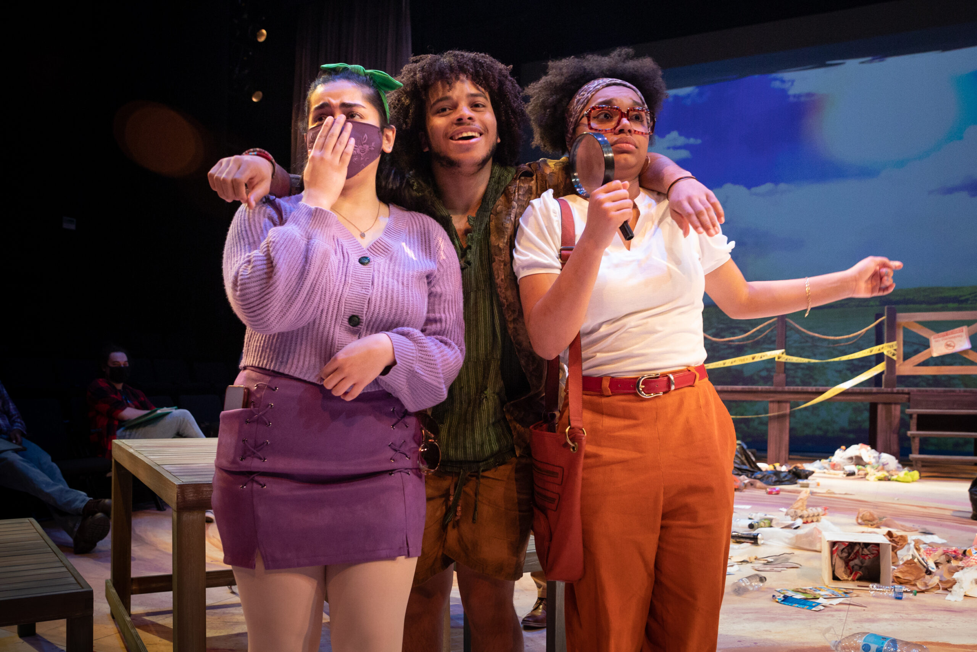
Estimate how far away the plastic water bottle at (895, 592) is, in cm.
315.4
